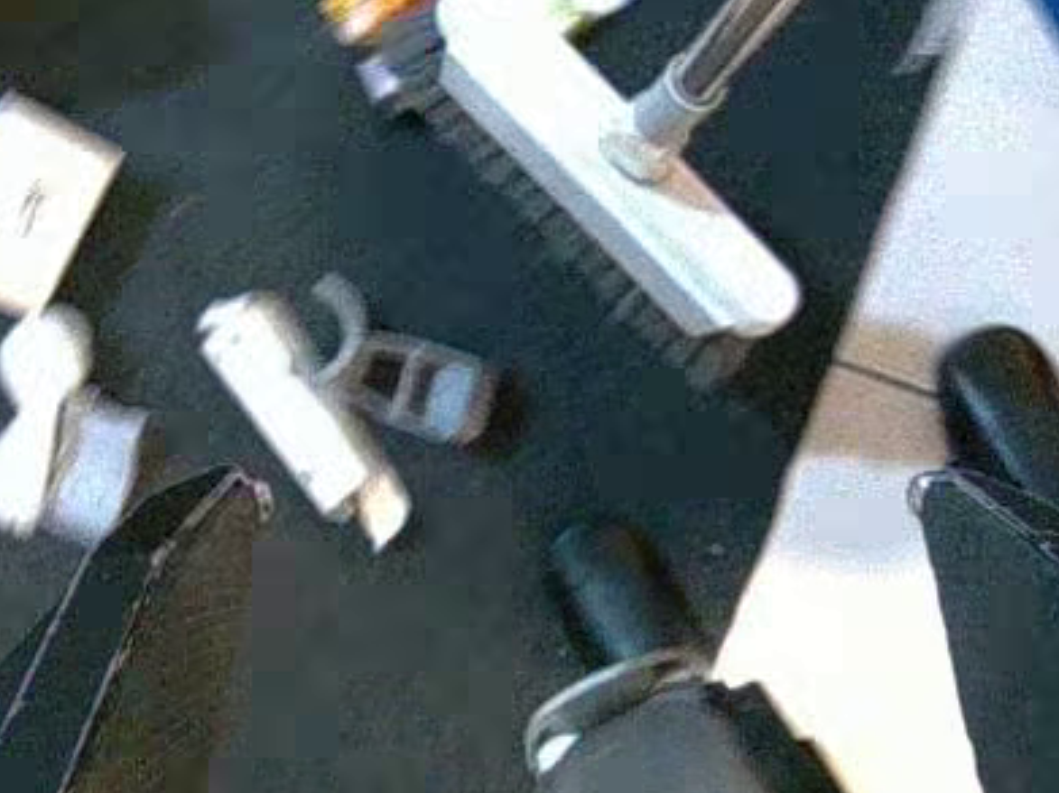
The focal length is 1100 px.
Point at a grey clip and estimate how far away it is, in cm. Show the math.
Pixel: (423, 388)
Edges: (366, 412), (411, 338)
Size in pixels = √((411 - 366)² + (412 - 338)²) = 87 px
Physical size ≈ 5.2 cm
Distance = focal length × physical size / size in pixels = 1100 × 5.2 / 87 = 65.7 cm
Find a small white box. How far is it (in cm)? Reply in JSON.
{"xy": [33, 179], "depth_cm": 62.8}
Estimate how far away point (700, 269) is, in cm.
51.2
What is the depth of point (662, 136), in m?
0.46
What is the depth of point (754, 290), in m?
0.51
